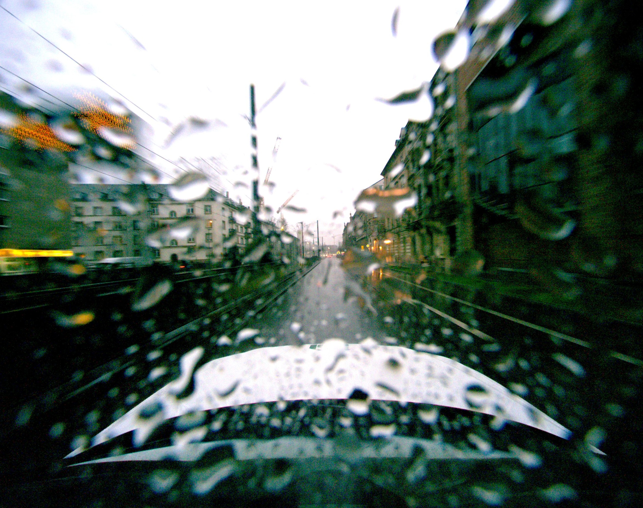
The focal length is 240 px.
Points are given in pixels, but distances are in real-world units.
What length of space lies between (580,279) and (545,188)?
5.49 metres

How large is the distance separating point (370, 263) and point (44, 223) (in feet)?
146

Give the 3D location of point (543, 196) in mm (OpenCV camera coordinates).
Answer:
(11611, -2961, 12856)

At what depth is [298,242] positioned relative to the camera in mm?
19917

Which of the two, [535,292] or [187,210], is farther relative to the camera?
[187,210]

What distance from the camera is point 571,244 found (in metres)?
11.2

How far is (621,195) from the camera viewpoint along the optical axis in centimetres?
884

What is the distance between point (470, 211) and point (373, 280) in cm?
2954

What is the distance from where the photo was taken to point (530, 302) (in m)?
7.37

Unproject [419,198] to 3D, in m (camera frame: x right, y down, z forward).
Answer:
(9.57, -5.46, 24.55)

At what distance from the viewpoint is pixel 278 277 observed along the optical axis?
11.5m

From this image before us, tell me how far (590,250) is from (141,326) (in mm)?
14292

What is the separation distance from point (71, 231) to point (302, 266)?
32.5 meters

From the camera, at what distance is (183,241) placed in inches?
2105

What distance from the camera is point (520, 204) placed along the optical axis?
11.9 m

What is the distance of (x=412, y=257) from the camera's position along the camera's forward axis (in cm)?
2983

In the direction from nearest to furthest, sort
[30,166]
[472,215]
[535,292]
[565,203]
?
[30,166], [535,292], [565,203], [472,215]

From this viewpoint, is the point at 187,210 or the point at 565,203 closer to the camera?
the point at 565,203

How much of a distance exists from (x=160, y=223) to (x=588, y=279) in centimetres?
6426

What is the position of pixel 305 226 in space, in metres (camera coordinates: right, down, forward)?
(-2.33, -2.83, 26.83)

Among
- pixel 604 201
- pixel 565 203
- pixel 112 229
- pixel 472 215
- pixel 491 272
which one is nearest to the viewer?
pixel 604 201

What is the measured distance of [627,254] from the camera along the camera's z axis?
8792mm

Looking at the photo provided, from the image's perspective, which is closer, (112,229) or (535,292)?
(535,292)
